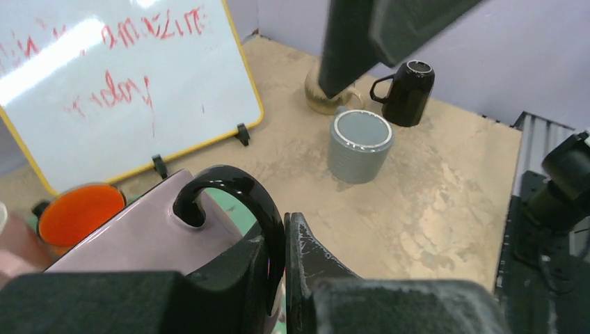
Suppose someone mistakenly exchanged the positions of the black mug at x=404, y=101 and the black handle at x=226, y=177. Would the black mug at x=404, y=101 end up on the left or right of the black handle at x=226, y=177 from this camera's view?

left

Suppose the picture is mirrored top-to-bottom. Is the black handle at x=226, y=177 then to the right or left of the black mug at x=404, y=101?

left

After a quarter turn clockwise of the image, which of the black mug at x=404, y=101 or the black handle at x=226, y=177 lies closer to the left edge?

the black handle

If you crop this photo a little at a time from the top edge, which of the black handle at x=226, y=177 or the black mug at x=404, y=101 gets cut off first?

the black mug

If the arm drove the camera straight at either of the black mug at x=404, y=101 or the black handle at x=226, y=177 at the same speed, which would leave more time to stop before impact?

the black mug

